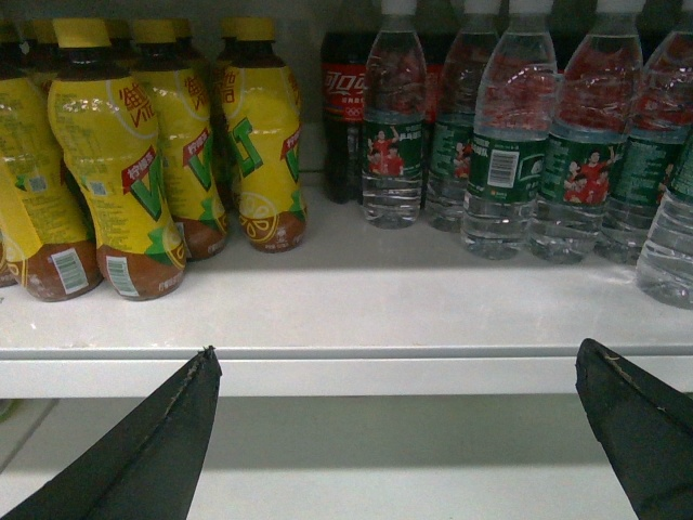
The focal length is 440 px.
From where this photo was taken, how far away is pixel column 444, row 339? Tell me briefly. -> The camera is 322 mm from pixel column 444, row 339.
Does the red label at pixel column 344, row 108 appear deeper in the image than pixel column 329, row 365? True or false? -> true
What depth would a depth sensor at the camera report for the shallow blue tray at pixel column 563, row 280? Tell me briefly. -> I don't see a shallow blue tray.
